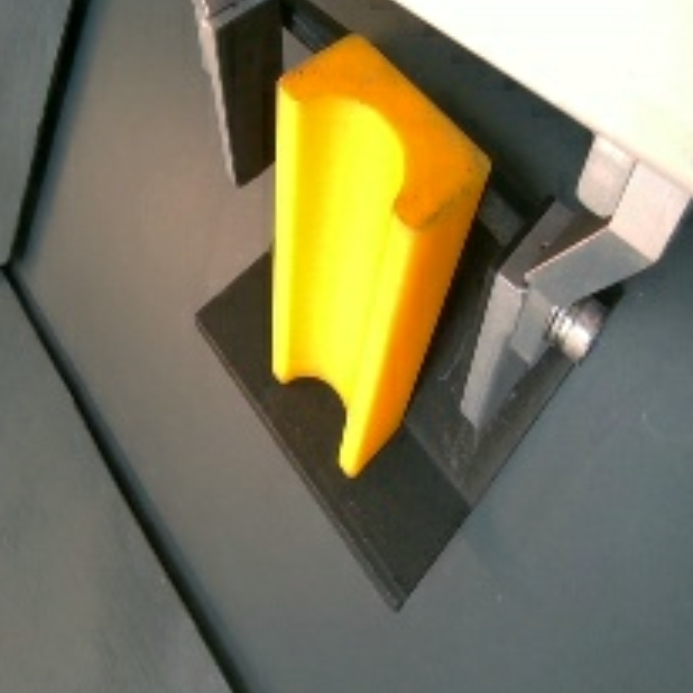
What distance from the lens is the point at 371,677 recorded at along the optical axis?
0.232 m

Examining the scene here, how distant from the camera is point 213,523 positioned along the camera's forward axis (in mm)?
275

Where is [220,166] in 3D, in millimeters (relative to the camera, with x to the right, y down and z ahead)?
(-61, -65, 253)

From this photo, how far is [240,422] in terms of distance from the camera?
0.260 m

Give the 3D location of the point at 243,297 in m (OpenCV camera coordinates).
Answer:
(-0.044, -0.016, 0.224)

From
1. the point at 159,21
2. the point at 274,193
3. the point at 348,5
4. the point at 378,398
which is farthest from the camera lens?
the point at 159,21

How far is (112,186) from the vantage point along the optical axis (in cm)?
29.5

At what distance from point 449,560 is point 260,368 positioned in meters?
0.095

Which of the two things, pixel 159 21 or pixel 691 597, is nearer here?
pixel 691 597

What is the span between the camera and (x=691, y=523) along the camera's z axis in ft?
0.547

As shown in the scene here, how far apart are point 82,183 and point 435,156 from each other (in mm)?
261

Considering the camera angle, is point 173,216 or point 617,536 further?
point 173,216

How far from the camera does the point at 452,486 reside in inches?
7.81

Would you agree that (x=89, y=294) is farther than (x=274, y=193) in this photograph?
Yes

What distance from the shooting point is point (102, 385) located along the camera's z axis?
315 millimetres

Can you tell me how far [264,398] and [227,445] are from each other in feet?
0.230

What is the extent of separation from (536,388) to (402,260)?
85 mm

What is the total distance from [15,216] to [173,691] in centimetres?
23.9

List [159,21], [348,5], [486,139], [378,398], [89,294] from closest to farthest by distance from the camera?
[378,398]
[486,139]
[348,5]
[159,21]
[89,294]

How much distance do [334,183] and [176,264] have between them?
15.5cm

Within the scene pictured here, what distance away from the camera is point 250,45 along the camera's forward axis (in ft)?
0.471

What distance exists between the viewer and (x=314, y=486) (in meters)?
0.195

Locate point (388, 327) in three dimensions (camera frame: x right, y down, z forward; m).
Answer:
(0.011, -0.004, 0.136)
